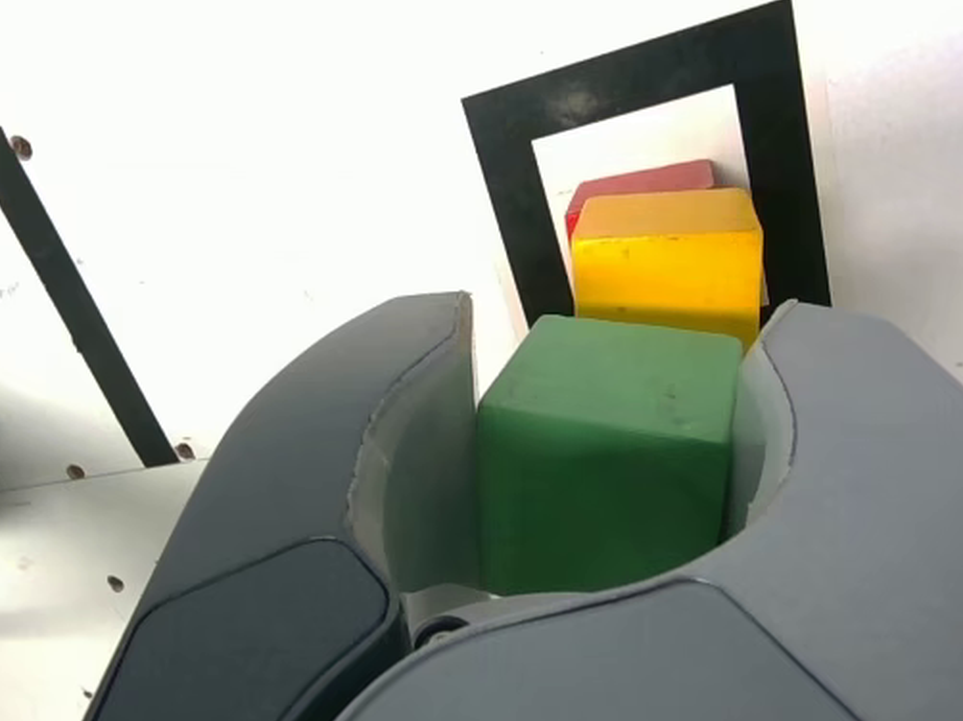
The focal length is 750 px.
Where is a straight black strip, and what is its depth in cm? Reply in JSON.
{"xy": [4, 175], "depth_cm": 28.5}
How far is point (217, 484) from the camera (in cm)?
8.3
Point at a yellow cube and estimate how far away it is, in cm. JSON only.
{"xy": [660, 257], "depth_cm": 16.2}
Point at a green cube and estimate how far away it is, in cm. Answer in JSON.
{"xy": [605, 501], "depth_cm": 11.3}
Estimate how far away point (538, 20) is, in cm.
22.1
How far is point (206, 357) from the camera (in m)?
0.30
